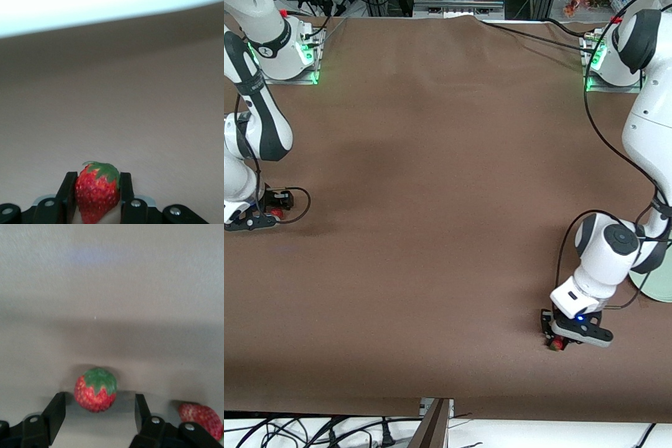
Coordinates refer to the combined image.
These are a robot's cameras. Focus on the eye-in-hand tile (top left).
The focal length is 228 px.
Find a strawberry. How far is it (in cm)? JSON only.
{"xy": [96, 193], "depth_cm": 14.0}
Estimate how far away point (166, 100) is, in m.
0.206
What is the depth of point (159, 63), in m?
0.225
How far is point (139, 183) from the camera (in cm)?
17.3
